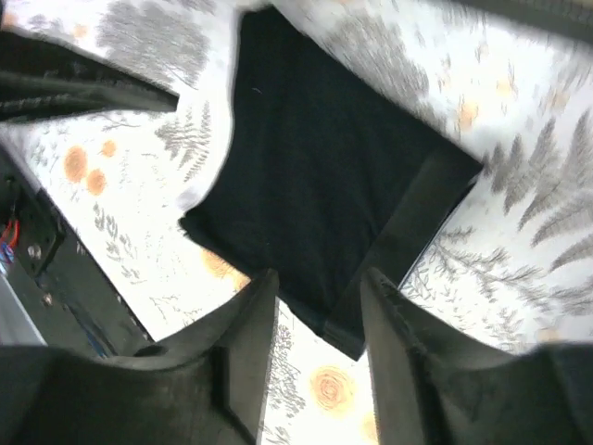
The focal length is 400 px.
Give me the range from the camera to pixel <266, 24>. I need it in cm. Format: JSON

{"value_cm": 31.5}

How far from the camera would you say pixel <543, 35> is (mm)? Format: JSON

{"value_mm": 235}

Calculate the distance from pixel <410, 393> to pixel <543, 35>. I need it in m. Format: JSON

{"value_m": 0.257}

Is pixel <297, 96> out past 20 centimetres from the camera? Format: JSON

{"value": true}

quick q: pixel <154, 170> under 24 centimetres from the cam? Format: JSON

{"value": false}

